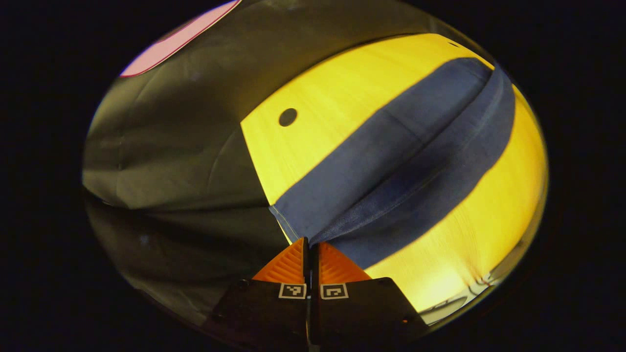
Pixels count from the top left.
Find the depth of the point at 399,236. 16.7 cm
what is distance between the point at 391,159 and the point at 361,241 13.0 cm
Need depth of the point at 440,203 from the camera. 15.0 cm
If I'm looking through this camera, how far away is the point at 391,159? 19.0 cm
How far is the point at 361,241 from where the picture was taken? 18.3 cm
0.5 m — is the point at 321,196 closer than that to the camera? yep
